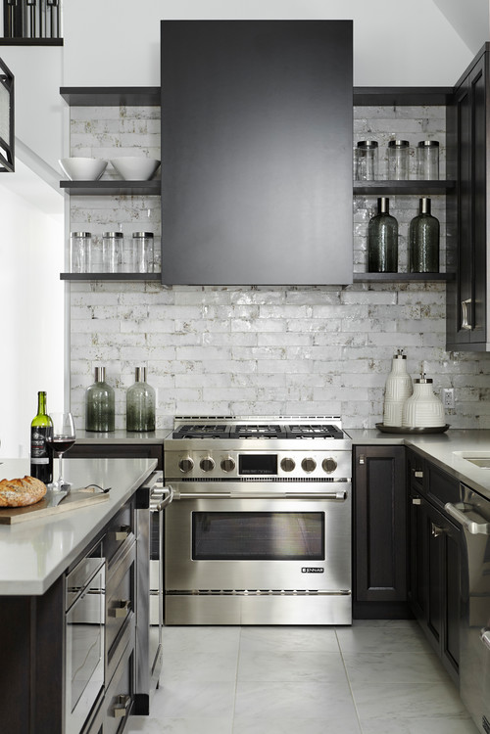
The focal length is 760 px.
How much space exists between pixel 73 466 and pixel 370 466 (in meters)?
1.68

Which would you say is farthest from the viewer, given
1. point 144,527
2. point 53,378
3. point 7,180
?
point 53,378

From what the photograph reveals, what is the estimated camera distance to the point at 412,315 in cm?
434

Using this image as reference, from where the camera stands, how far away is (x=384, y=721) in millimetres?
2803

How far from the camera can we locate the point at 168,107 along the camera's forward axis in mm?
3990

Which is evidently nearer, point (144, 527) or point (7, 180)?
point (144, 527)

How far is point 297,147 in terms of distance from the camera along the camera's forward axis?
13.1 ft

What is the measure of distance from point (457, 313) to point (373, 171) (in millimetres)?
908

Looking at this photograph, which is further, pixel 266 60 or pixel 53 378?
pixel 53 378

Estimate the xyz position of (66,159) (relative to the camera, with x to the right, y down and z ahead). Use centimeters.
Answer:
(-96, -112, 410)

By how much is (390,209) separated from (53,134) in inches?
78.2

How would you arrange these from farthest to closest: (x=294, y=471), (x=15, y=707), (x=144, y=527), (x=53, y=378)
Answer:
(x=53, y=378) → (x=294, y=471) → (x=144, y=527) → (x=15, y=707)

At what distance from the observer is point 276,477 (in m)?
3.79

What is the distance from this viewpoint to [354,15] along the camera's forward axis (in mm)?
4340

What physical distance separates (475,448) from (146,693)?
5.76 ft

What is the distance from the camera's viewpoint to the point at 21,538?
1.70 meters

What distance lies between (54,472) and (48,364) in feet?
13.5

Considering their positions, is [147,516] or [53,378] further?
[53,378]

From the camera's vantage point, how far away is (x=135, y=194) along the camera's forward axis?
14.2 ft

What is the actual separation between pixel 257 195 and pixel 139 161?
0.67 metres

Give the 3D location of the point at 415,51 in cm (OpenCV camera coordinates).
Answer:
(96, -179, 432)

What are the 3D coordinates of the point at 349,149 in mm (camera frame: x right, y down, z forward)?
(545, -1139, 3992)

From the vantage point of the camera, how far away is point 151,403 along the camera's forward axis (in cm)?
420
